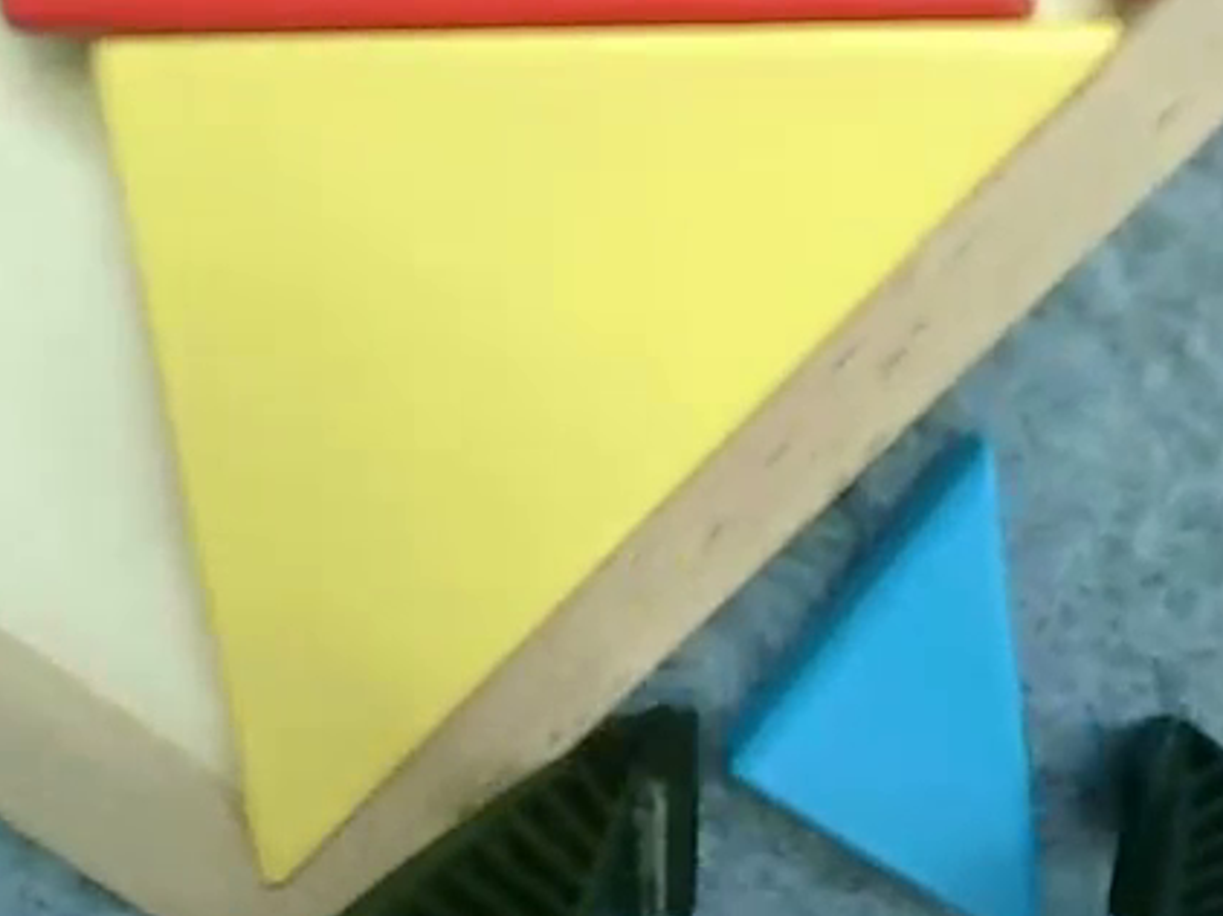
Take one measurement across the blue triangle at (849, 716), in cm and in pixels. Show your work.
Real size ~ 2.3 cm
Endpoints: (736, 731), (1020, 696)
Size in the image = sqrt((1020 - 736)**2 + (731 - 696)**2) = 286 px
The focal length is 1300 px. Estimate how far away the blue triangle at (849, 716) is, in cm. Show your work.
Distance = focal length * real size / size in the image = 1300 * 2.3 / 286 = 10.5 cm
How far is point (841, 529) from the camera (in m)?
0.108
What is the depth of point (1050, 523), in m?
0.108
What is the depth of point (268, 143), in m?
0.088
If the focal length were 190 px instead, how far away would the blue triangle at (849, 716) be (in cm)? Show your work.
Distance = focal length * real size / size in the image = 190 * 2.3 / 286 = 1.5 cm
